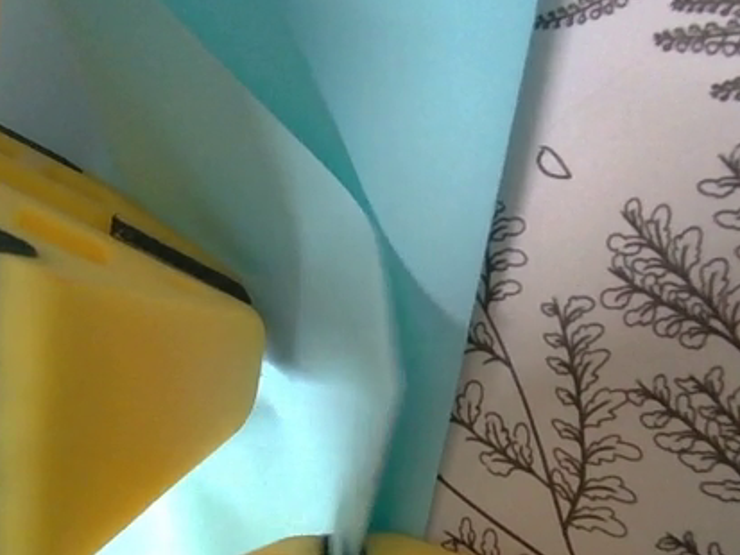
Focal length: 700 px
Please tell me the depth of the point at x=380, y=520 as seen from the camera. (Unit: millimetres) 89 mm
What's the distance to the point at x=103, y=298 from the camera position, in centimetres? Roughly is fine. 6 cm
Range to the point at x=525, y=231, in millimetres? 77 mm
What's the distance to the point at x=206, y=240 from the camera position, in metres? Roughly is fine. 0.10 m
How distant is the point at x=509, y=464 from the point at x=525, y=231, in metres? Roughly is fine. 0.03 m
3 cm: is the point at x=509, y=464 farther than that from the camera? yes
